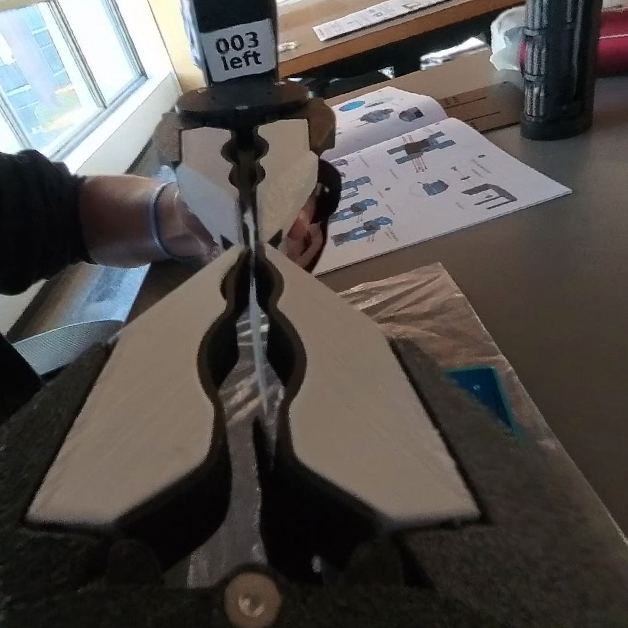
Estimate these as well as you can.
Input: Is the spot at pixel (36, 102) nearer than 4400 millimeters to the camera or not? Yes or no?
Output: Yes.
Input: What's the camera depth reading for the spot at pixel (359, 225)? [millimeters]
Output: Around 418 millimeters.
Input: What depth does the camera see the spot at pixel (198, 304) at? [millimeters]
Output: Around 103 millimeters.
Input: How much extra depth does the spot at pixel (595, 232) have over the spot at pixel (358, 362)? [millimeters]
Output: Around 244 millimeters.
Input: What's the depth of the spot at pixel (320, 189) in this frame? [millimeters]
Output: Around 262 millimeters.
Input: Guess how far the spot at pixel (25, 121) is from the lens. [millimeters]
Output: Around 2680 millimeters.
